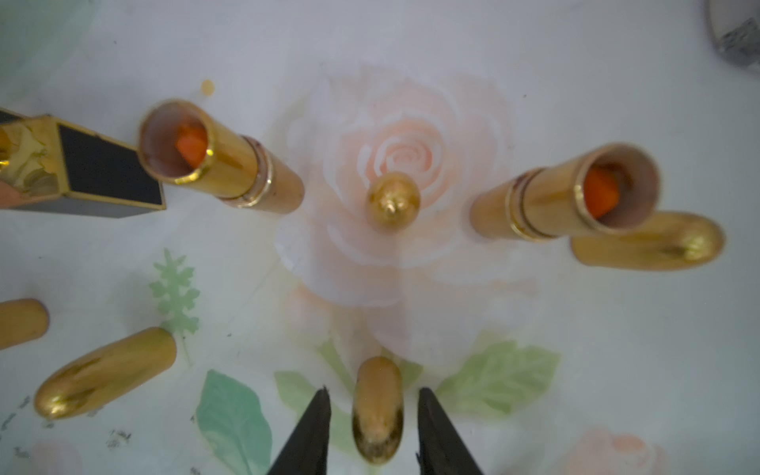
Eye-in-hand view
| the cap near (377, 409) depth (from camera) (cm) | 8.6 |
